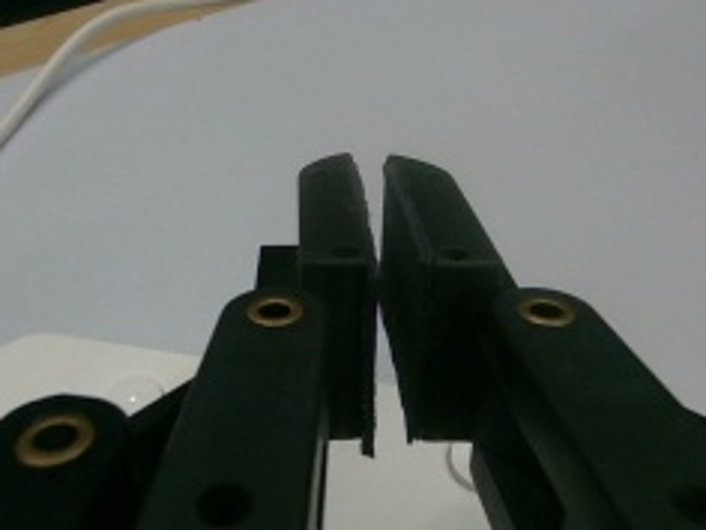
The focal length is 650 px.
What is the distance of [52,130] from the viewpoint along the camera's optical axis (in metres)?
0.295

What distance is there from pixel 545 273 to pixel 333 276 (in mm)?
169

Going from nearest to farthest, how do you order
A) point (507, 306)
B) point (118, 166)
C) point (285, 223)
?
point (507, 306)
point (285, 223)
point (118, 166)

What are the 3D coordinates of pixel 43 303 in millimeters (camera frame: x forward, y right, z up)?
(225, -110, -14)

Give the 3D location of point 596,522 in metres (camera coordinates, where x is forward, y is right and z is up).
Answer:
(0.051, 0.019, -0.020)

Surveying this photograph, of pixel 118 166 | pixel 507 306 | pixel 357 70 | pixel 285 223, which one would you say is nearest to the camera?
pixel 507 306

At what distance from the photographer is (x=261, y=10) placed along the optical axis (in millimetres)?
374

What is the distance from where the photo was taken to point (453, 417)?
0.085 m

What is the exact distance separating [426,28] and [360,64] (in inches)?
2.06

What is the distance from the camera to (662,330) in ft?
0.709

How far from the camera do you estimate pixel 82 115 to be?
0.304m

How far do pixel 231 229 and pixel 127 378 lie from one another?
0.304 feet

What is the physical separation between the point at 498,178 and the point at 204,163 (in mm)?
124

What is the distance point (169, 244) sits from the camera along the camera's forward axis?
24.4 centimetres

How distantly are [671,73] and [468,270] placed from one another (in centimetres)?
29.9

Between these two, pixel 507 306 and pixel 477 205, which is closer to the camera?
pixel 507 306

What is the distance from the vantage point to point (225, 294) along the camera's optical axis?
227 millimetres

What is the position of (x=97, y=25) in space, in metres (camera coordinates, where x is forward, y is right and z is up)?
(0.333, -0.136, 0.127)

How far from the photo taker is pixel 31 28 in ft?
1.295

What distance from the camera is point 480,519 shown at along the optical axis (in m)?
0.145

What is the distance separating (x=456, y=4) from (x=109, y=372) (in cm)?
30.1

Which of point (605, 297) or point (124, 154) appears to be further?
point (124, 154)

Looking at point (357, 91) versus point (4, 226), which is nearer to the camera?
point (4, 226)
